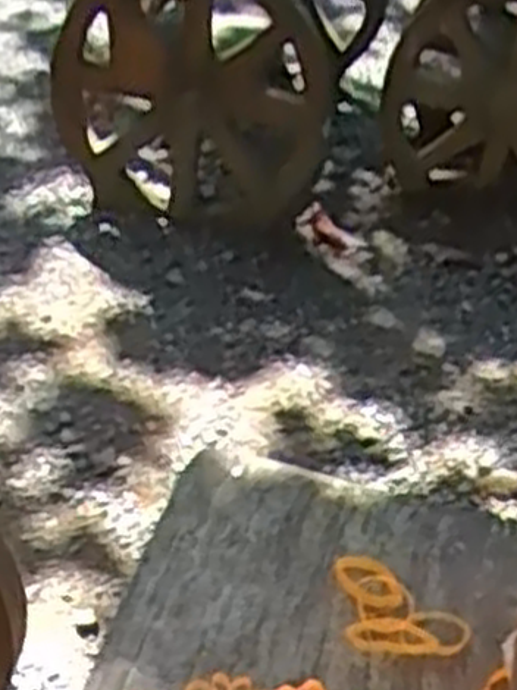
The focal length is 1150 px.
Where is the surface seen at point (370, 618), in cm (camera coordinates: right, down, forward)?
(8.7, 21.1, 86.9)

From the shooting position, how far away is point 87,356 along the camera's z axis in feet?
8.24

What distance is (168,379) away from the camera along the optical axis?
2503 mm

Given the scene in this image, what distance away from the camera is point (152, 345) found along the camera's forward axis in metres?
2.65

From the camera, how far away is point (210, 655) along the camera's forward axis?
830 millimetres

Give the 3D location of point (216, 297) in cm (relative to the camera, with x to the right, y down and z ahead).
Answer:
(-10.0, -10.9, 284.5)

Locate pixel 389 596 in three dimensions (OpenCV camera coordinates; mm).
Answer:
(104, 197, 885)

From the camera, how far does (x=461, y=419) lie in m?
2.45

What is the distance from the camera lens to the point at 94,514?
2104 millimetres

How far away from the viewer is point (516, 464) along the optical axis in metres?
2.33

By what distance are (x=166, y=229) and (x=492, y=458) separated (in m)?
1.08

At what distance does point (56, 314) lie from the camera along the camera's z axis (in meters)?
2.67

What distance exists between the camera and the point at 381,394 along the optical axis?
8.331 ft

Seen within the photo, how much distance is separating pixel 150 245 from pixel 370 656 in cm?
220.4

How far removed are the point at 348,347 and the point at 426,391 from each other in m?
0.26
